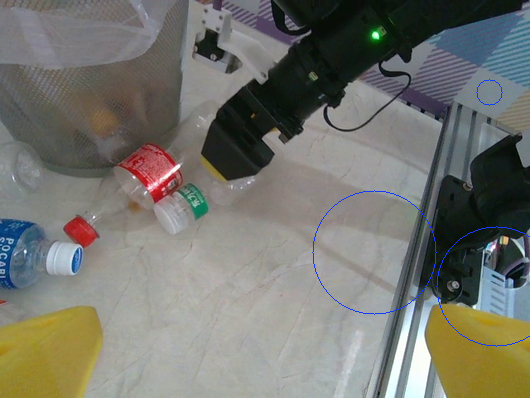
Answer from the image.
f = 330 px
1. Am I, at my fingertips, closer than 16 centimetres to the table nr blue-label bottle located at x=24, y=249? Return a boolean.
False
